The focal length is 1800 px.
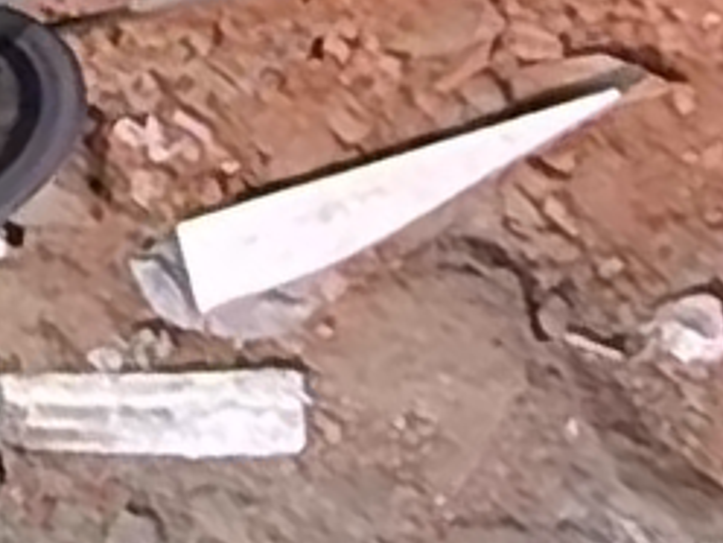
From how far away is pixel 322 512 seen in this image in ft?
1.42

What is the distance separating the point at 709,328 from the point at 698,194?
1.59 inches

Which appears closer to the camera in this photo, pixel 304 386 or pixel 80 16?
pixel 80 16

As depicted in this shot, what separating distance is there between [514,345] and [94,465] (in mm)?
107

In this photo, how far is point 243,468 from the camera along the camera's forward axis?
44.0cm

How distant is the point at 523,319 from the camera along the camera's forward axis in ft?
1.45

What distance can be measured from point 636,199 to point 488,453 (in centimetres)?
8.2

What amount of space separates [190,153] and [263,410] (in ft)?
0.23

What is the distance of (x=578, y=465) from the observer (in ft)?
1.40

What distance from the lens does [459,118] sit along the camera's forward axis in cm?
45.9

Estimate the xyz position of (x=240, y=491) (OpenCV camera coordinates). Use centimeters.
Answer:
(-2.9, 5.3, 43.9)

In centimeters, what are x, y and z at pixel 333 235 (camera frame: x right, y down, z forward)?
(-0.7, -0.9, 44.7)

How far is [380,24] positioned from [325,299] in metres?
0.07

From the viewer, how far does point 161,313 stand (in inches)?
17.76

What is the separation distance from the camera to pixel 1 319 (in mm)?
451

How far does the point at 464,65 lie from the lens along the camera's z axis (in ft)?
1.51

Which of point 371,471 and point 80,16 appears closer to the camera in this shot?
point 80,16

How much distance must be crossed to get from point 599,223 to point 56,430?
0.481ft

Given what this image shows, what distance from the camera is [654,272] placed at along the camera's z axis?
458 millimetres

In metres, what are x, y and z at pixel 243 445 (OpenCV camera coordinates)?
(-0.029, 0.042, 0.440)
